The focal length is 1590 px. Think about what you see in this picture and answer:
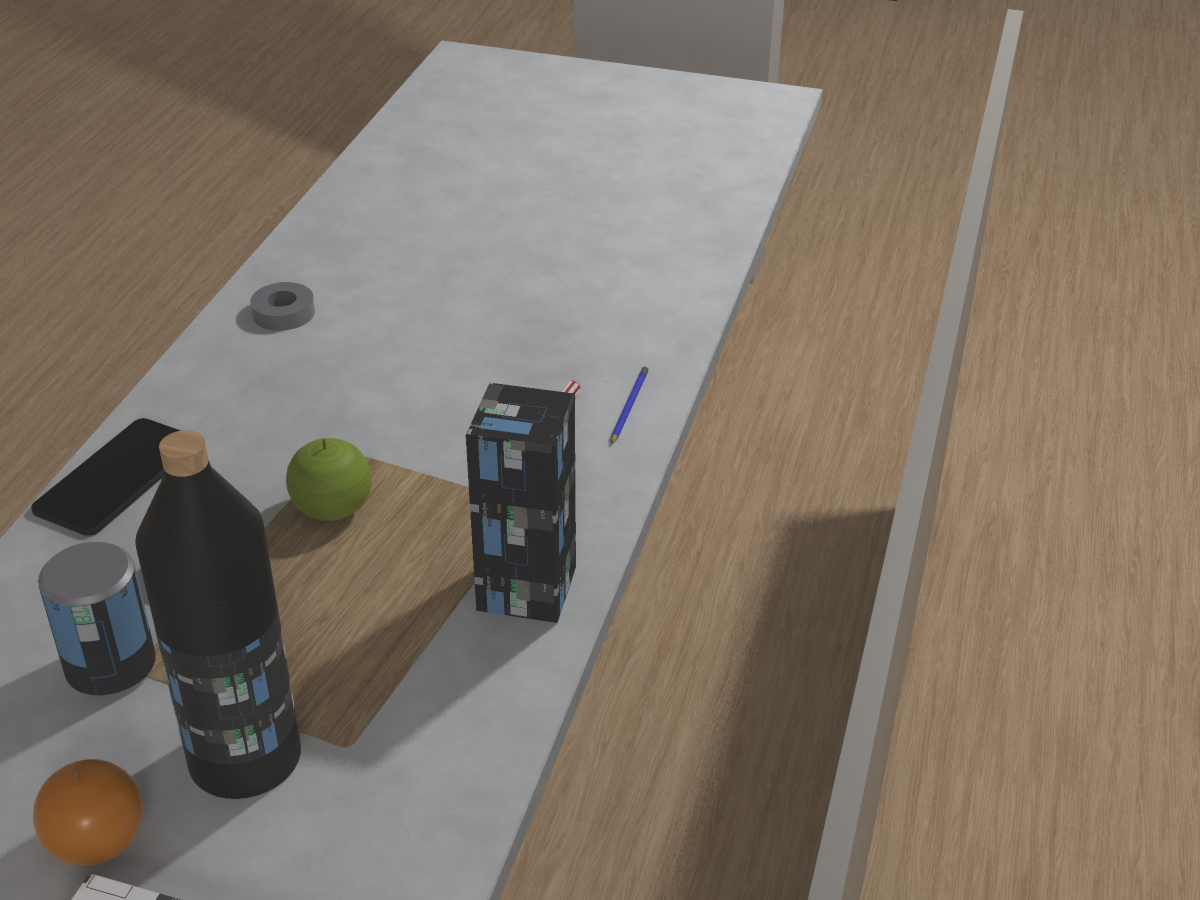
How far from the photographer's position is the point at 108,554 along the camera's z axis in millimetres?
1277

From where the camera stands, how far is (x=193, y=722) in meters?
1.175

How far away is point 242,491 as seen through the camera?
151.3 cm

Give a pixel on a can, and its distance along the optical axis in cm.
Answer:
(97, 618), 124.9 cm

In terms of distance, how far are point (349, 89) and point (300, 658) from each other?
267.9 centimetres

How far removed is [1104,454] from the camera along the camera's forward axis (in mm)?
2701

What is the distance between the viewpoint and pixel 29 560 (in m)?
1.435

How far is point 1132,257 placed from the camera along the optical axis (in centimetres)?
320.2

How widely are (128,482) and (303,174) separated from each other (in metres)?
2.058

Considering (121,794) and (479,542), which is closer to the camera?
(121,794)

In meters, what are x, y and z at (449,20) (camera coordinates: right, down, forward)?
(-0.387, -1.106, 4.105)

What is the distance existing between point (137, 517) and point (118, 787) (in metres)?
0.385

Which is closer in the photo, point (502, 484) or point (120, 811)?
point (120, 811)

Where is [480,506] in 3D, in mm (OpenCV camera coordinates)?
(-98, 46, 1310)

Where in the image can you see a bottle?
(217, 625)

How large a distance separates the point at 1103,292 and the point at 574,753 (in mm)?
1548

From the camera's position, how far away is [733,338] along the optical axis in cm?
297.0

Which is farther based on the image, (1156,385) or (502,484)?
(1156,385)

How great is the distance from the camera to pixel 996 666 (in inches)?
90.98
